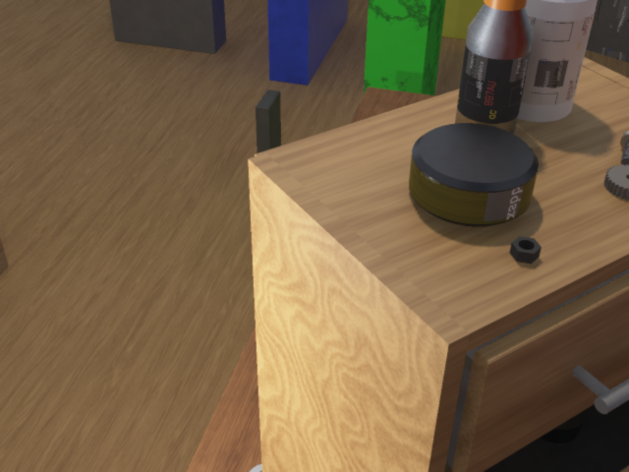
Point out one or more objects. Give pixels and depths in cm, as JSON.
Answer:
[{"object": "nut", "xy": [525, 250], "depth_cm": 49.8}]

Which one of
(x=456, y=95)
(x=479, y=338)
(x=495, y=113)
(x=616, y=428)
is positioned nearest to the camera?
(x=479, y=338)

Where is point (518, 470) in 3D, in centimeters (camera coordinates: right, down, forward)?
(17.7, 20.3, 69.1)

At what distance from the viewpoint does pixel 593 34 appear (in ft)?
12.73

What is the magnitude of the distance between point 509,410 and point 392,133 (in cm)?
23.5

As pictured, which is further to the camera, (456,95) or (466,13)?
(466,13)

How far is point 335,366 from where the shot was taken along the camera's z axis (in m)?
0.58

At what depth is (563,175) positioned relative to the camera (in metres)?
0.58

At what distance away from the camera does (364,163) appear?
0.59 m

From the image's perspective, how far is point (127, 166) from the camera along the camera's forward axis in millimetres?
3047

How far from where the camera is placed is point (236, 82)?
3616mm

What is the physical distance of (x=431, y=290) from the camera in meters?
0.48

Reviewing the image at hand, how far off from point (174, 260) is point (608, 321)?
7.173 ft

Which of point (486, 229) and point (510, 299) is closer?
point (510, 299)

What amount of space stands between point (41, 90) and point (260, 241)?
10.467 feet

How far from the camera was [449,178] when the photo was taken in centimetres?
51.4

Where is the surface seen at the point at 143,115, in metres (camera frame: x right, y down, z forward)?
(-0.718, -0.507, 3.362)

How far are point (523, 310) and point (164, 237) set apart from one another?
2.32m
